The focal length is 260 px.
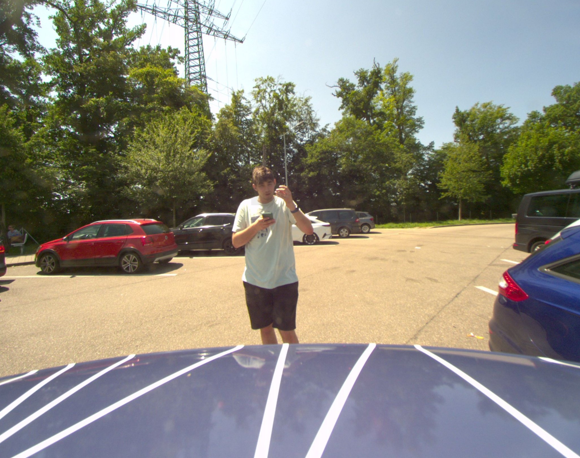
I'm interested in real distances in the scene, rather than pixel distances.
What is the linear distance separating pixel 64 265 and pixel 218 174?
667 inches

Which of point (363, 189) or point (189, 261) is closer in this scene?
point (189, 261)

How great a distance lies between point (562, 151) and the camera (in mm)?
23277

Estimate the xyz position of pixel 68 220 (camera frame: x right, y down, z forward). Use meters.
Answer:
(-16.49, -0.64, 18.84)

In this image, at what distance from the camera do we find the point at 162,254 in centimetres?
724

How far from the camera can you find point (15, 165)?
11.5 m

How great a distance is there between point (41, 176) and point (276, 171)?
66.8 feet

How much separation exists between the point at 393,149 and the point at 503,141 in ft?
72.0

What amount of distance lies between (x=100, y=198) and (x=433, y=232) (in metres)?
25.2

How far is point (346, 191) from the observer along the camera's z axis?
30804mm

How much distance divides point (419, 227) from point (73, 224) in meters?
27.4

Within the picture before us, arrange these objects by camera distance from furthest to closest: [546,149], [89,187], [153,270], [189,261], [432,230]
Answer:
[546,149] > [89,187] > [432,230] > [189,261] > [153,270]

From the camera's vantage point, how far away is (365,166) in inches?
1047

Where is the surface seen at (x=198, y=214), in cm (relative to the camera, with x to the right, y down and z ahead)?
(-792, -124, 2205)

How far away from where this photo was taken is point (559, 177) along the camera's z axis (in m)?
23.2

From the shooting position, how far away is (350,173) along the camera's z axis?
29.0 meters

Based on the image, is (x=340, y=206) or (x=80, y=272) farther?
(x=340, y=206)

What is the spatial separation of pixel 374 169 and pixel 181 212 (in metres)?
19.3

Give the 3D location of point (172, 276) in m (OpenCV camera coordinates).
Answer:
(-3.25, 1.30, 7.17)

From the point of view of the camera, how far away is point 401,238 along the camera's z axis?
14649mm

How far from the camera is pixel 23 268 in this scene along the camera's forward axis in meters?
8.50

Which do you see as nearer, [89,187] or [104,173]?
[104,173]

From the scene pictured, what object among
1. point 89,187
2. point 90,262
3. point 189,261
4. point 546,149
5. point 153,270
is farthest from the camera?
point 546,149
